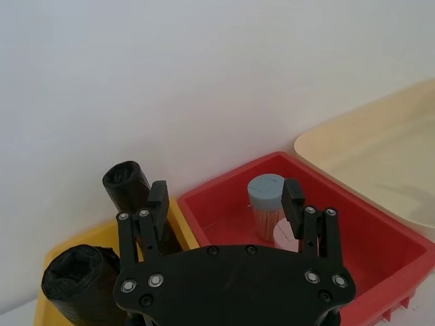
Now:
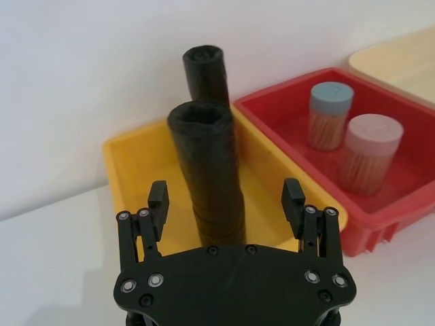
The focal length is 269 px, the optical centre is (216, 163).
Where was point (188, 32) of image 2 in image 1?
[119, 144]
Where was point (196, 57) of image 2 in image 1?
[116, 178]
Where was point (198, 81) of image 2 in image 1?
[115, 200]
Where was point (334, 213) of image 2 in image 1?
on the gripper
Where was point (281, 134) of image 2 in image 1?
[233, 224]
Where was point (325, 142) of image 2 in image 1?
[271, 235]
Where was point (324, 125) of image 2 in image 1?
[264, 220]
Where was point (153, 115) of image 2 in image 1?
[97, 219]
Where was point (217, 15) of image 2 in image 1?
[145, 127]
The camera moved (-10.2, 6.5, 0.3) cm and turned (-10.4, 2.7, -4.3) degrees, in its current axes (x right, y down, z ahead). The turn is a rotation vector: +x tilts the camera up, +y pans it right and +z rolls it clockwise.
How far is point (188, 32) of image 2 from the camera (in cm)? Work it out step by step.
Same point in image 1: (119, 144)
Lens distortion: small
Without the rotation = (119, 144) rotated by (10.4, -2.7, 4.3) degrees = (105, 85)
Disparity in x = 105 - 188 = -83 px
Pixels from centre = 105 - 216 = -111 px
Depth = (focal length · move right - pixels from centre · move ahead) / disparity = (269 · (-10.2) - (-111) · 0.3) / (-83) = (-2743.8 - (-33.3)) / (-83) = -2710.5 / (-83) = 32.7 cm
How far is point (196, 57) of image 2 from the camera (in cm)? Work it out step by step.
Same point in image 1: (116, 178)
Lens distortion: small
Without the rotation = (116, 178) rotated by (10.4, -2.7, 4.3) degrees = (101, 121)
Disparity in x = 101 - 196 = -95 px
Pixels from centre = 101 - 216 = -115 px
Depth = (focal length · move right - pixels from centre · move ahead) / disparity = (269 · (-10.2) - (-115) · 0.3) / (-95) = (-2743.8 - (-34.5)) / (-95) = -2709.3 / (-95) = 28.5 cm
